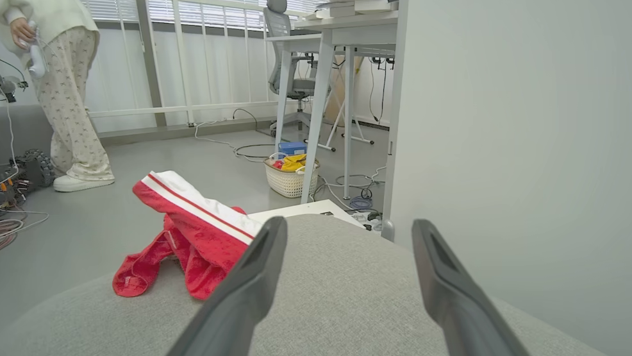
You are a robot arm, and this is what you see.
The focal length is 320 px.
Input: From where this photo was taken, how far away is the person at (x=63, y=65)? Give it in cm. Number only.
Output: 159.4
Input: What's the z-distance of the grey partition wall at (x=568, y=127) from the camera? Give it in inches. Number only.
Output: 17.5
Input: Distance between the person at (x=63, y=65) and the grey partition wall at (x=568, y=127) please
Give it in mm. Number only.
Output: 2028
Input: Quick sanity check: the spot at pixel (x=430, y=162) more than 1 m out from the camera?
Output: no
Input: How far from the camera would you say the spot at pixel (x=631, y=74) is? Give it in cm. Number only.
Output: 37.4
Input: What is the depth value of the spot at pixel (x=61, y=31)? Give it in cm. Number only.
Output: 153.3
